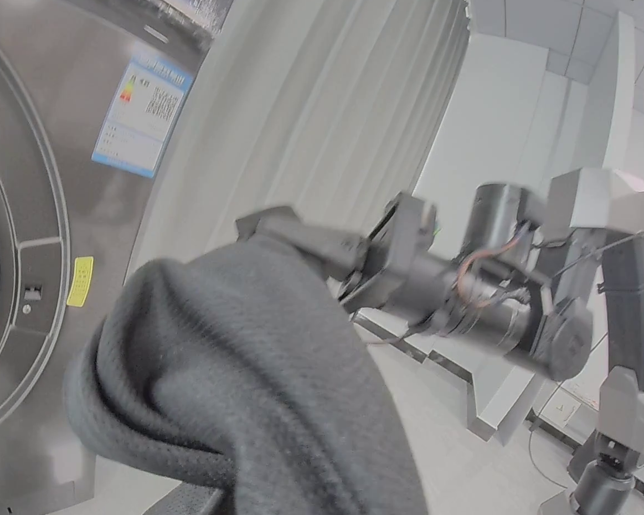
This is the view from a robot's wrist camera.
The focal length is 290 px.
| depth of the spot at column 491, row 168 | 2.16 meters |
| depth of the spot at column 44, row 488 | 0.22 meters |
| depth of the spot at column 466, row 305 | 0.19 meters |
